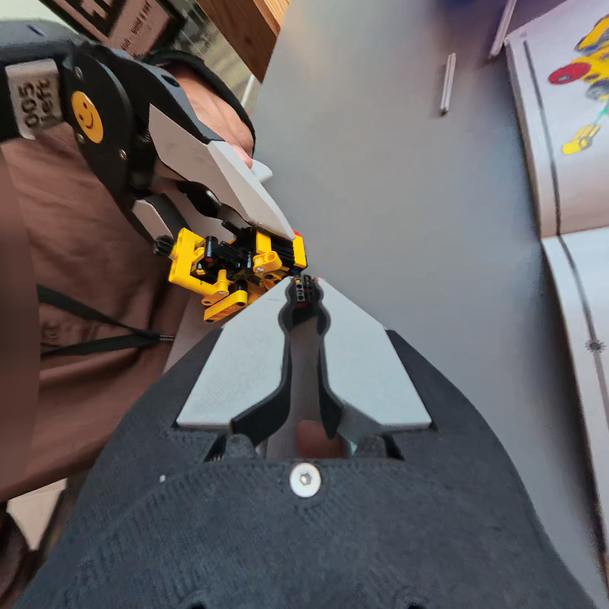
what depth is the spot at pixel (461, 16) at
=> It's about 16.1 centimeters away.
Taking the spot at pixel (522, 442) as the reference, how far behind it is the spot at pixel (380, 58) in depth?
=> 10.3 centimeters, approximately.
Check: the spot at pixel (507, 287) nearer than 14 centimeters to camera? Write 1 for yes and 0 for no.
=> 1
